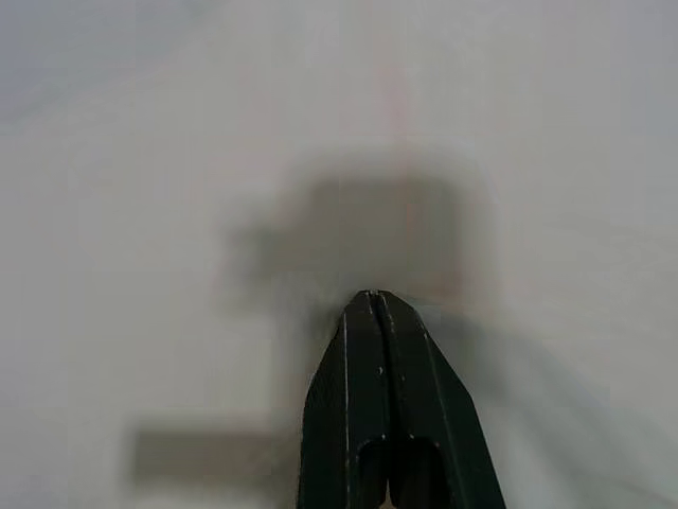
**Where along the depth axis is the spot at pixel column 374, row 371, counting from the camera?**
0.072 m.

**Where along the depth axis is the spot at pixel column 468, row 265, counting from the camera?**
0.103 m.

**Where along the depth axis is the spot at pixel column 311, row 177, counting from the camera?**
0.109 m.

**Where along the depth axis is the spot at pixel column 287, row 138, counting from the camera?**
0.111 m.

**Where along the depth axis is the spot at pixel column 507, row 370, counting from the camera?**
0.096 m.

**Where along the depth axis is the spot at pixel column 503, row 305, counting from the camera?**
0.100 m.

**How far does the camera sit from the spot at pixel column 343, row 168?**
0.109 m.

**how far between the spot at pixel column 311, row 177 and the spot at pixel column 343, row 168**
0.008 m.

